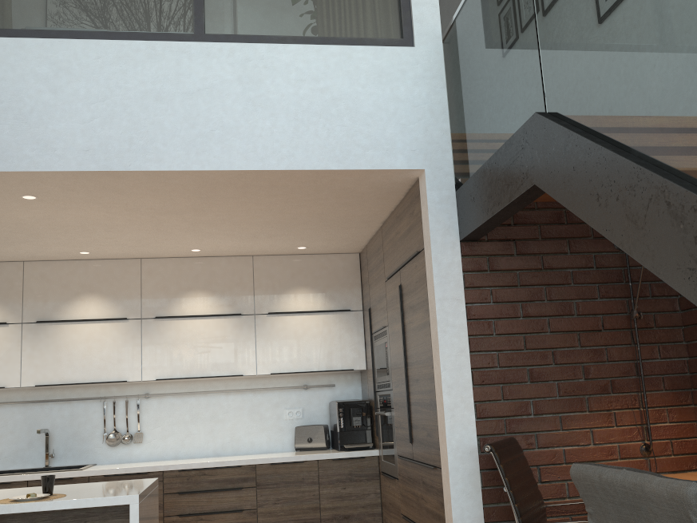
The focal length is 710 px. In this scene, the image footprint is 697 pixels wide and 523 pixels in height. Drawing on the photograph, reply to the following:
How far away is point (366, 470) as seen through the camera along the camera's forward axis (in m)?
5.17

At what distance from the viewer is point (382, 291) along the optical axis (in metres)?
4.92

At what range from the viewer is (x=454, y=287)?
3654 mm

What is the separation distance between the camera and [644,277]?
382 centimetres

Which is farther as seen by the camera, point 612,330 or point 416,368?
point 416,368

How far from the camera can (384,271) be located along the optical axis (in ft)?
15.9

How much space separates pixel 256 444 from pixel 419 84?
10.6ft

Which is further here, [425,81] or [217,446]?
[217,446]

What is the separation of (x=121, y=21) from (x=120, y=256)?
84.9 inches

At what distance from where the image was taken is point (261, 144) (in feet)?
12.0

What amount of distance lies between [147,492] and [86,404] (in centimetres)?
227

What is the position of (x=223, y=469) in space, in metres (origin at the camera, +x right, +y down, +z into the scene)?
(-0.89, 1.48, 5.03)

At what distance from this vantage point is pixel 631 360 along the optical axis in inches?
147

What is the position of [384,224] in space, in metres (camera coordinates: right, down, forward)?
(0.24, -0.25, 4.81)

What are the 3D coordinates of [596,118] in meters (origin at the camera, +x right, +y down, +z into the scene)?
(0.83, -0.48, 2.38)

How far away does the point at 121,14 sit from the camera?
12.2 ft

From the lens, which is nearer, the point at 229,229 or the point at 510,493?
the point at 510,493

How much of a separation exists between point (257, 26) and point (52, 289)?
2.75 m

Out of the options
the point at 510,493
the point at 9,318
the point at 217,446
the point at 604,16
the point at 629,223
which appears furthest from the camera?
the point at 217,446

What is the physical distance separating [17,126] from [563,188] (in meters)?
2.60

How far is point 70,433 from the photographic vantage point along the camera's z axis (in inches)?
215

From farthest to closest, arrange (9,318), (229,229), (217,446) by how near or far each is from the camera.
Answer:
(217,446) → (9,318) → (229,229)

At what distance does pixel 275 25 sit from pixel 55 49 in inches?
44.6
